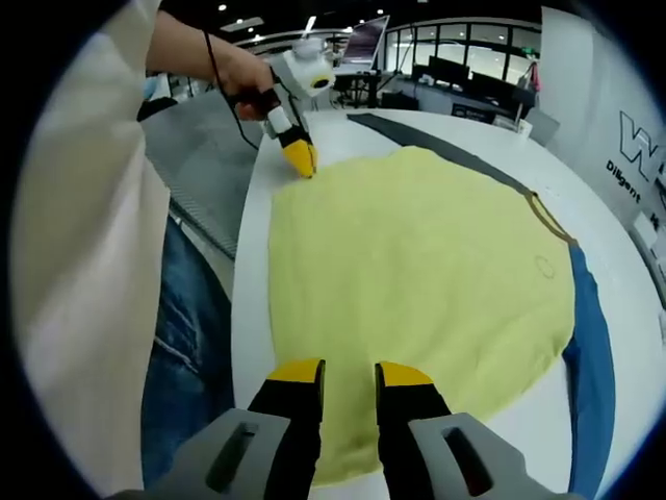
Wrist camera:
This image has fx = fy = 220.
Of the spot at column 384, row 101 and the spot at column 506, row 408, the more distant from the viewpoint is the spot at column 384, row 101.
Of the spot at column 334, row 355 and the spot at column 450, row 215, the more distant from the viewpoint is the spot at column 450, row 215.
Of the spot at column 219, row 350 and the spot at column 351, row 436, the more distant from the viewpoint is the spot at column 219, row 350.
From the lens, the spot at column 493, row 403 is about 106 millimeters away.
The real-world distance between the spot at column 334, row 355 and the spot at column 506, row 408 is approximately 138 millimeters.
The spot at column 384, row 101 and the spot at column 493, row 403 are 3095 millimeters apart.
